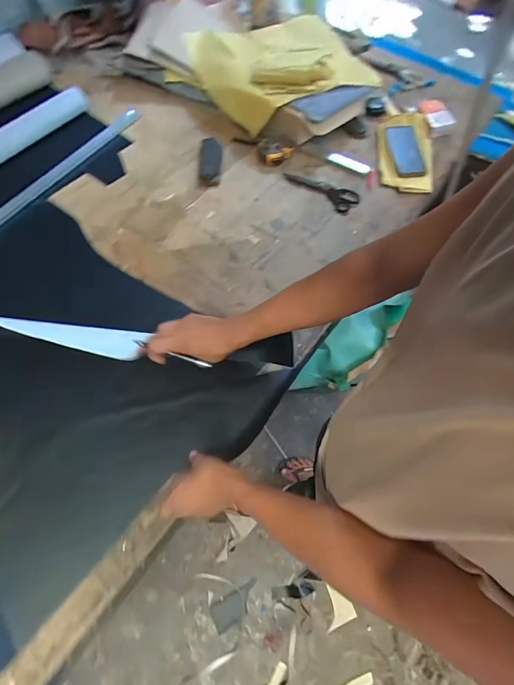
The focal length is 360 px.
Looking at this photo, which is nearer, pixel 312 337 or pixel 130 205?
pixel 312 337

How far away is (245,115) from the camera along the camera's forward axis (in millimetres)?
976

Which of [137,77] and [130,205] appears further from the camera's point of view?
[137,77]

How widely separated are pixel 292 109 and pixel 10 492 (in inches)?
39.31

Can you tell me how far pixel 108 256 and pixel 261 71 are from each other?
60.8 cm

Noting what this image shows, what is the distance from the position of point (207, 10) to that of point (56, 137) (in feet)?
1.98

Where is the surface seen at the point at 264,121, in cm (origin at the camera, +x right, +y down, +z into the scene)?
(2.0, -59.5, 95.8)

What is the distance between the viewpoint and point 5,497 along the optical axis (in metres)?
0.57

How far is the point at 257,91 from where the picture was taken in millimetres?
874

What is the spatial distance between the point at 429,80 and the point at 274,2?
1.908 ft

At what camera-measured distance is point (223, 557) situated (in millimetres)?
1317

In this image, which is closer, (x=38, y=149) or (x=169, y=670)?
(x=38, y=149)

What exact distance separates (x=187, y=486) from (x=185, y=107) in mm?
1012

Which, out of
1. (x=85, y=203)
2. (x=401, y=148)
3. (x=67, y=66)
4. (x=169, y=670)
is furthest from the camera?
(x=169, y=670)

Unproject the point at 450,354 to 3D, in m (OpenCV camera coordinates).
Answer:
(0.157, 0.009, 0.289)

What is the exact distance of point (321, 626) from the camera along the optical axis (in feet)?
4.08

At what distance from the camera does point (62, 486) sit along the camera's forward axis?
0.59m

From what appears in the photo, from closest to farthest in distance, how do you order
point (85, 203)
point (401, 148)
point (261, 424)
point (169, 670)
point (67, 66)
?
point (261, 424) < point (85, 203) < point (401, 148) < point (67, 66) < point (169, 670)

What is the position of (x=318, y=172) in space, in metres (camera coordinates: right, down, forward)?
(0.158, -0.440, 0.917)

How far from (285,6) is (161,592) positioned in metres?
2.09

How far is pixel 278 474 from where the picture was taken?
1.42 m

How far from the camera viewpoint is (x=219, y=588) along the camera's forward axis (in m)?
1.28

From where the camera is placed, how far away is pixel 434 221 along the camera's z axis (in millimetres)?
396
